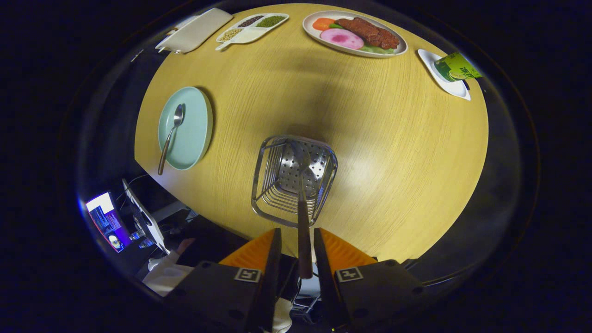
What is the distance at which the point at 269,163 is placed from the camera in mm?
232

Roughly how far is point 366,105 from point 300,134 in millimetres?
117

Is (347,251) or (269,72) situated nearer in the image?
(347,251)

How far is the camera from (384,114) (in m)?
0.190

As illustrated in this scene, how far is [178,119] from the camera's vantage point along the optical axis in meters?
0.250

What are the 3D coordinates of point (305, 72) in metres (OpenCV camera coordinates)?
(0.009, -0.184, 0.193)

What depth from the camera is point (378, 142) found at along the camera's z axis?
0.675 feet

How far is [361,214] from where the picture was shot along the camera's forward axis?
0.806ft

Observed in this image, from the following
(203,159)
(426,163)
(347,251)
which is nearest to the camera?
(347,251)

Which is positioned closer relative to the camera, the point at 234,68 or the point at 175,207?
the point at 234,68

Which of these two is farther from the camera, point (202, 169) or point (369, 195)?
point (202, 169)

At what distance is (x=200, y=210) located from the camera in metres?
0.336

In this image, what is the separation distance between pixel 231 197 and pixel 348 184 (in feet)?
0.756

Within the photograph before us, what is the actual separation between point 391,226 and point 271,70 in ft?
1.301

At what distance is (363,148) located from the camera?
0.213 meters

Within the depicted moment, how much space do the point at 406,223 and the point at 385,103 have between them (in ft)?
0.841

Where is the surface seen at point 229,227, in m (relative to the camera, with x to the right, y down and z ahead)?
(-0.178, 0.158, 0.331)

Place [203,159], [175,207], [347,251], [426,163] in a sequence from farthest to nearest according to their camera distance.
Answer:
[175,207]
[203,159]
[426,163]
[347,251]

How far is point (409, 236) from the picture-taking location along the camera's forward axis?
0.240m

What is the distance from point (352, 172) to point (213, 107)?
0.294 m

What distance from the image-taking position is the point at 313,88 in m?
0.200

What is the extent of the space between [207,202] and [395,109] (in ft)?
1.458

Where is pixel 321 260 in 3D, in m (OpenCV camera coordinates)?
(0.014, 0.067, 0.085)
